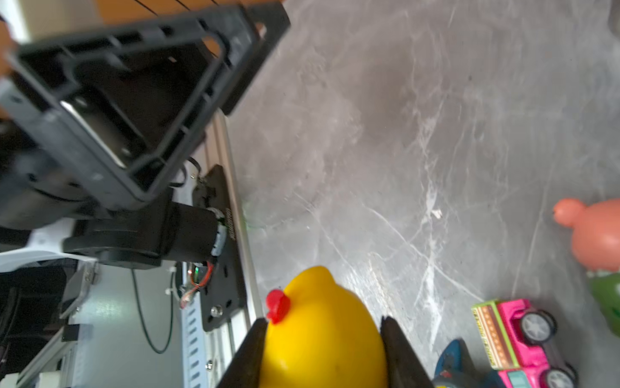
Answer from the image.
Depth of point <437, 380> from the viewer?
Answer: Approx. 16.5 centimetres.
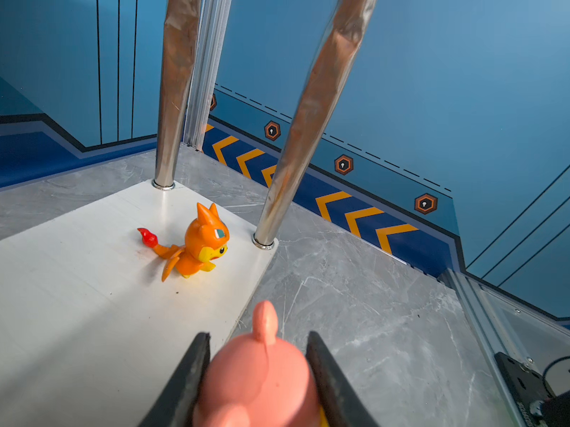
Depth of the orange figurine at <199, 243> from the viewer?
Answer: Approx. 19.6 centimetres.
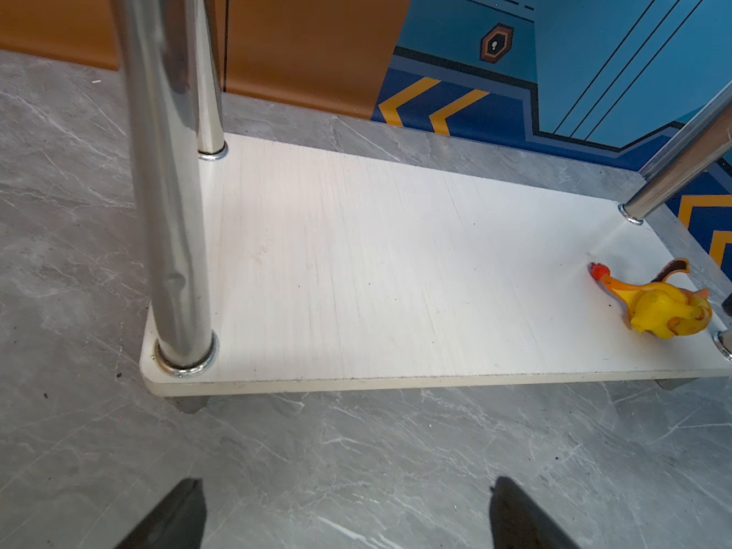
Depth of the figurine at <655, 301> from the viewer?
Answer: Approx. 30.7 centimetres.
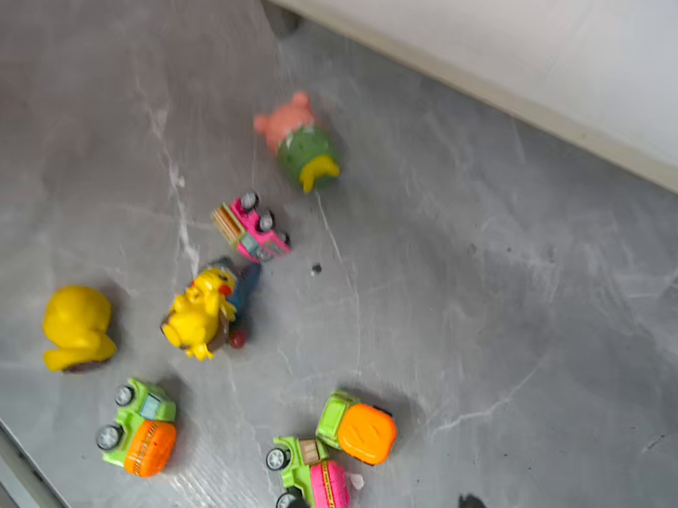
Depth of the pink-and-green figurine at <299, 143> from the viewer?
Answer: Approx. 30.7 centimetres.
